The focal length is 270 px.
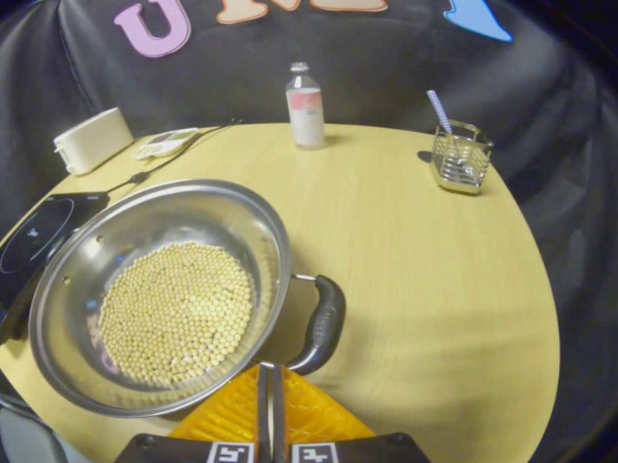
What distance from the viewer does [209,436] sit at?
61 millimetres

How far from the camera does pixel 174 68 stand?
532 millimetres

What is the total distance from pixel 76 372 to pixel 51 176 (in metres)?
0.856

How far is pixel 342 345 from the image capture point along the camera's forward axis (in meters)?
0.208

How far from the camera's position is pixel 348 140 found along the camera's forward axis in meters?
0.522

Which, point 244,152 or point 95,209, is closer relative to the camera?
point 95,209

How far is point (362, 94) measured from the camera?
0.528 m

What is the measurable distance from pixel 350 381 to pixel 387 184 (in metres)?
0.308

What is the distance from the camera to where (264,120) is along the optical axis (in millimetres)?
643

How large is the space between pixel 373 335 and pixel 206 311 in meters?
0.152

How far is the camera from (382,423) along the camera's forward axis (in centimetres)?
15.0

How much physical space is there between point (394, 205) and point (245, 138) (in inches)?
15.61

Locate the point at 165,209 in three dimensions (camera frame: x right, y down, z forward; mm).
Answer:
(-160, -33, 273)

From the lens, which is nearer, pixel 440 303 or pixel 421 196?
pixel 440 303

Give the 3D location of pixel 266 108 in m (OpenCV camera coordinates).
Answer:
(-0.095, -0.360, 0.615)

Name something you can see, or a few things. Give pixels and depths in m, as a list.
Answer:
- counter (443, 288): 0.247 m

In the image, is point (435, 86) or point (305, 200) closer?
point (305, 200)

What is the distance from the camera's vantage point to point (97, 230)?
0.241m
